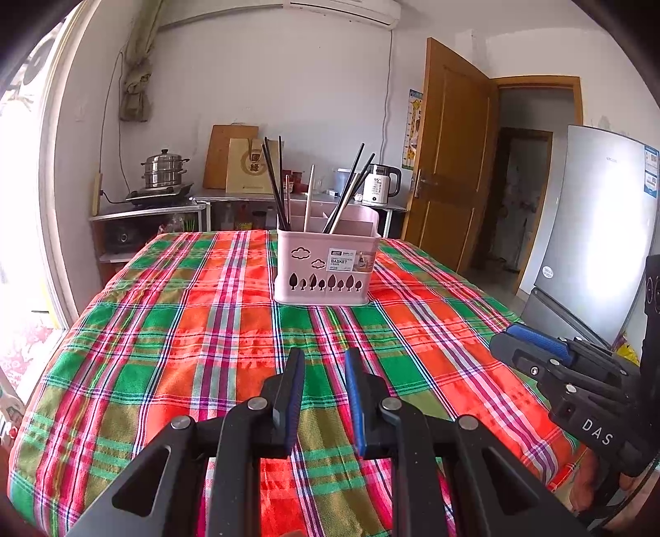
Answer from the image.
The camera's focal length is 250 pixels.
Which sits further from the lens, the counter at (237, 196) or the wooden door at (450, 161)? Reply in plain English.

The wooden door is further.

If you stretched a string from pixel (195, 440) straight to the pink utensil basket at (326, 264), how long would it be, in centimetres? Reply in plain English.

Roughly 31.1 centimetres.

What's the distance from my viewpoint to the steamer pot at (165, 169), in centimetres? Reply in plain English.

The steamer pot at (165, 169) sits about 107.3 centimetres away.

